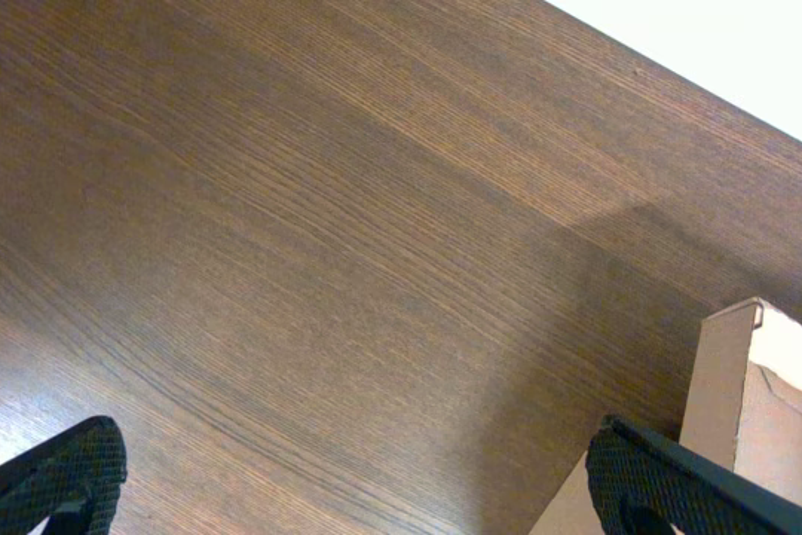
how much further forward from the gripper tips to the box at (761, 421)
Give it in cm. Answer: approximately 16.2 centimetres
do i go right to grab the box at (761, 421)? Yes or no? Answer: yes
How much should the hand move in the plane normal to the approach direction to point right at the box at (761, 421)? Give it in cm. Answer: right by 25.4 centimetres, down by 15.1 centimetres
